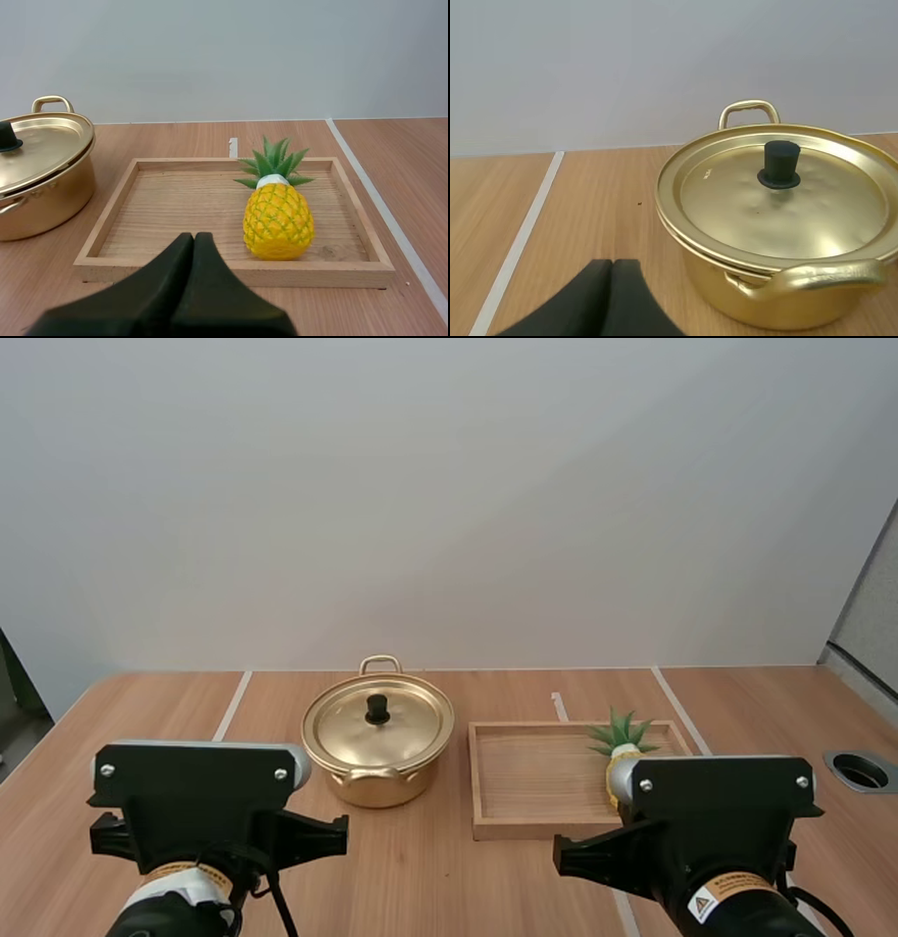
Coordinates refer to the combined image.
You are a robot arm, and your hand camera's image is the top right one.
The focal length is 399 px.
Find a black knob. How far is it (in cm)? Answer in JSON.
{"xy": [780, 163], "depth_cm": 25.0}
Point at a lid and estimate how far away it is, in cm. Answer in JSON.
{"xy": [822, 210], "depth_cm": 23.8}
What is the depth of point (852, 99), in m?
0.44
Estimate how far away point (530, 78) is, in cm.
44.0
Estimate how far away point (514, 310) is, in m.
0.28
